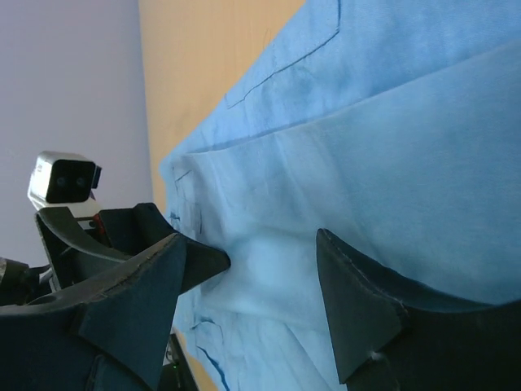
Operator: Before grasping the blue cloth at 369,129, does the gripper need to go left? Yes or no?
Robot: no
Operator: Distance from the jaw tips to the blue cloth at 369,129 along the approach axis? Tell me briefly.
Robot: The axial distance from the jaws to the blue cloth at 369,129 is 0.7 centimeters.
